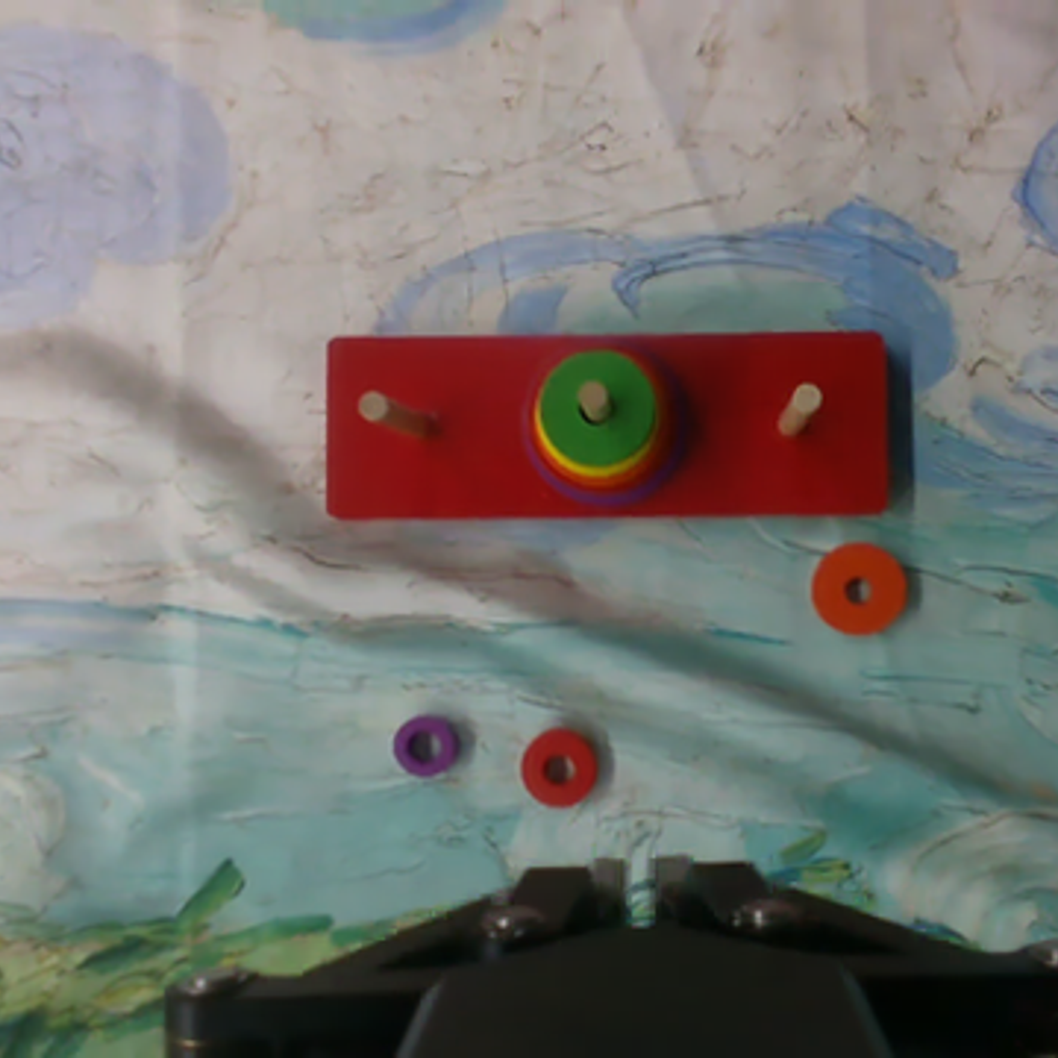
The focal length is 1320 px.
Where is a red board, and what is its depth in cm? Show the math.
Pixel: (462, 471)
Edges: (329, 429), (885, 423)
Size in the image = sqrt((885 - 329)^2 + (429 - 423)^2) = 556 px
Physical size: about 17.6 cm
Depth = focal length * physical size / size in the image = 1320 * 17.6 / 556 = 41.8 cm
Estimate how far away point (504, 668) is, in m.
0.425
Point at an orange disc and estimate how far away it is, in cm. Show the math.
Pixel: (862, 589)
Edges: (812, 589), (906, 589)
Size in the image = 906 - 812 = 94 px
Physical size: about 3.0 cm
Depth = focal length * physical size / size in the image = 1320 * 3.0 / 94 = 42.1 cm
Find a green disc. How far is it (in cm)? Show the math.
Pixel: (606, 442)
Edges: (556, 451), (640, 367)
Size in the image = sqrt((640 - 556)^2 + (451 - 367)^2) = 119 px
Physical size: about 3.4 cm
Depth = focal length * physical size / size in the image = 1320 * 3.4 / 119 = 37.7 cm
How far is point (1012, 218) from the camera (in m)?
0.432
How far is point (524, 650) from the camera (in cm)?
42.5
